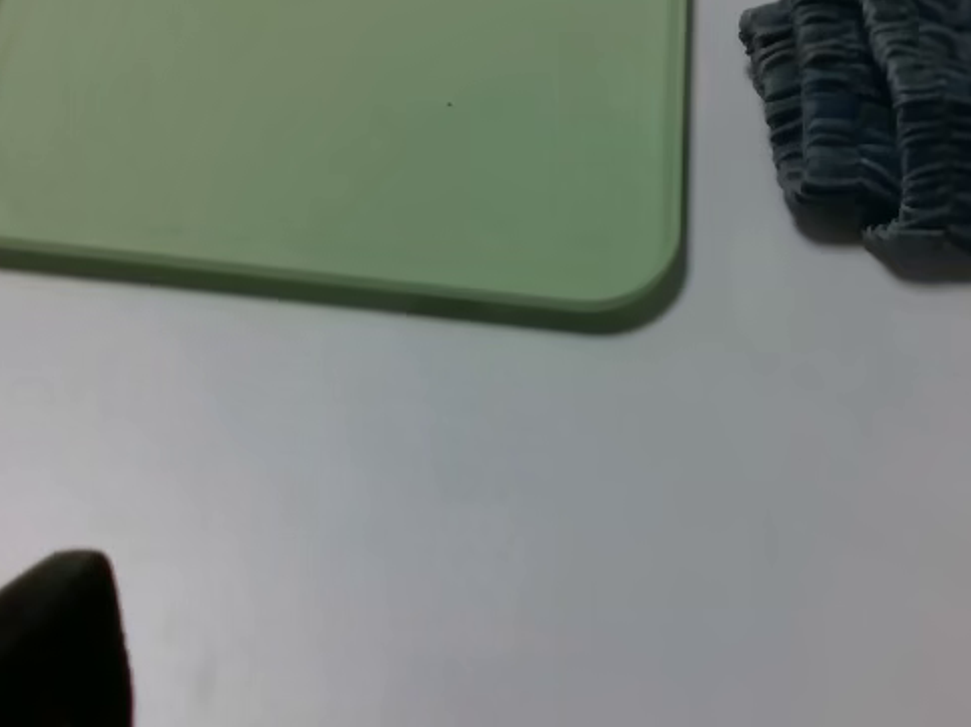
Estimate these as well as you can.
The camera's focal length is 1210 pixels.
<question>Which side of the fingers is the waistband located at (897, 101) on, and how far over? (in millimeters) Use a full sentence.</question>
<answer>Centering the tool tip on the waistband located at (897, 101) calls for a sideways translation of 105 mm right.</answer>
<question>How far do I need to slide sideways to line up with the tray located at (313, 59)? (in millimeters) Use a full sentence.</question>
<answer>In the left-right direction, the tray located at (313, 59) is displaced from the claw by 84 mm left.</answer>
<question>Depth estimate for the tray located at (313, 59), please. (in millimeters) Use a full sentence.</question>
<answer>The camera sees the tray located at (313, 59) at a depth of 433 mm.</answer>
